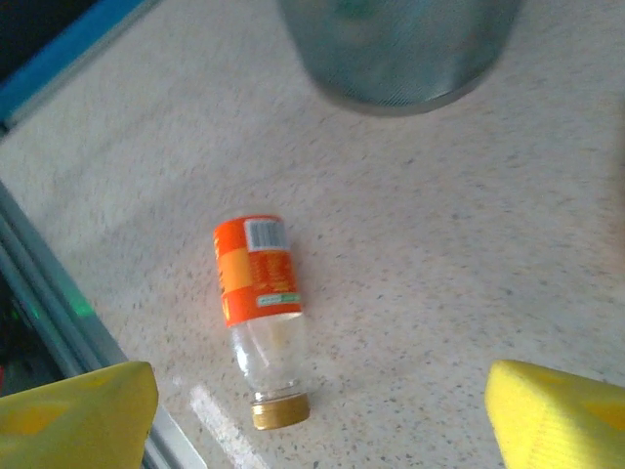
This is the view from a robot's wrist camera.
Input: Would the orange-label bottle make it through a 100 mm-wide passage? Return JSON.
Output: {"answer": true}
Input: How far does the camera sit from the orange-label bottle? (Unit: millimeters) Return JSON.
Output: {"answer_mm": 269}
